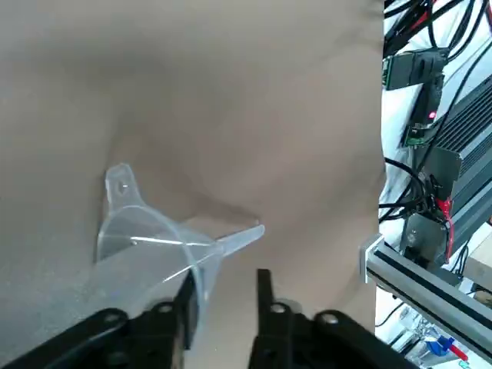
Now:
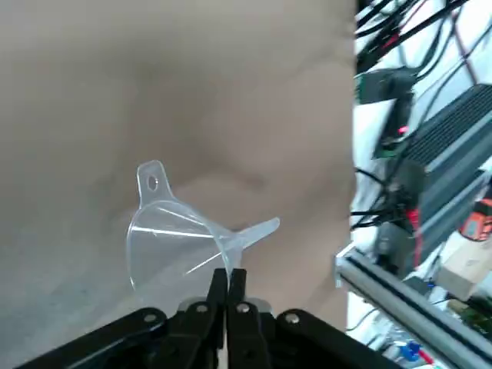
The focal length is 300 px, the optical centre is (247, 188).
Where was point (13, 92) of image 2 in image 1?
[35, 92]
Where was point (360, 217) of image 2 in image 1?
[388, 209]
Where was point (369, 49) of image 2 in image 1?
[397, 30]
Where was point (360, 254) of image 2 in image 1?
[388, 247]
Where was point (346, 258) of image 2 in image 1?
[374, 252]
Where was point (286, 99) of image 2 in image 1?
[312, 88]
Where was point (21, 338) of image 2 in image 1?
hidden
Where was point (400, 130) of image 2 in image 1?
[430, 115]
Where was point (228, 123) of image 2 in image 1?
[254, 115]
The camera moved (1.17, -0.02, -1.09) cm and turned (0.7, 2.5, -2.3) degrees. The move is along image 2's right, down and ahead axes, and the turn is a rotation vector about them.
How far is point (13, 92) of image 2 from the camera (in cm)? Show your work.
Same point in image 1: (35, 92)
Lens distortion: small
Corrected for the turn = (35, 92) rotated by (-0.7, -2.5, 2.3) degrees = (20, 84)
Disparity in y = 84 − 92 = -8 px, too small to triangulate
Depth ≈ 14.5 cm
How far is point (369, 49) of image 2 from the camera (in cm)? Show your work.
Same point in image 1: (397, 30)
Lens distortion: small
Corrected for the turn = (397, 30) rotated by (-0.7, -2.5, 2.3) degrees = (386, 44)
Disparity in x = 386 − 369 = 17 px
Pixels from centre = 386 − 247 = 139 px
Depth = (focal length × move right − pixels from centre × move ahead) / disparity = (300 × 1.17 − 139 × (-1.09)) / 17 = (351 − (-151.51)) / 17 = 502.51 / 17 = 29.6 cm
